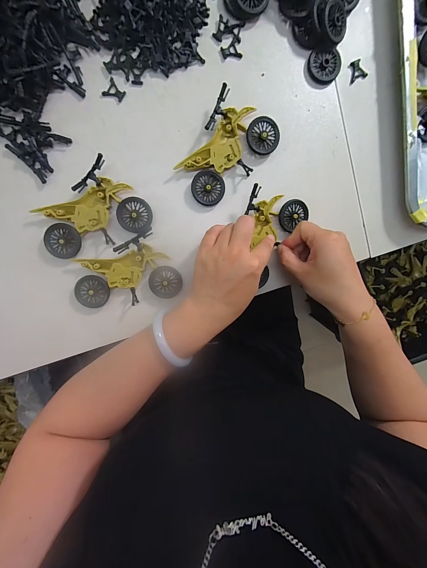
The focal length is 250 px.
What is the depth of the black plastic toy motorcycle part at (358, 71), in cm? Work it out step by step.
Opposite edges: (349, 82), (368, 73)
True size ~ 2.4 cm
Size in pixels = sqrt((368 - 349)**2 + (82 - 73)**2) = 21 px
Distance from the camera = focal length * true size / size in pixels = 250 * 2.4 / 21 = 28.6 cm
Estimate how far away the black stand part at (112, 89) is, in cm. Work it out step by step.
Opposite edges: (102, 91), (121, 102)
True size ~ 2.3 cm
Size in pixels = sqrt((121 - 102)**2 + (102 - 91)**2) = 22 px
Distance from the camera = focal length * true size / size in pixels = 250 * 2.3 / 22 = 26.1 cm
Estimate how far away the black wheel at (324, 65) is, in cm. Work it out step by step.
Opposite edges: (324, 51), (324, 86)
True size ~ 4.0 cm
Size in pixels = 86 - 51 = 35 px
Distance from the camera = focal length * true size / size in pixels = 250 * 4.0 / 35 = 28.6 cm
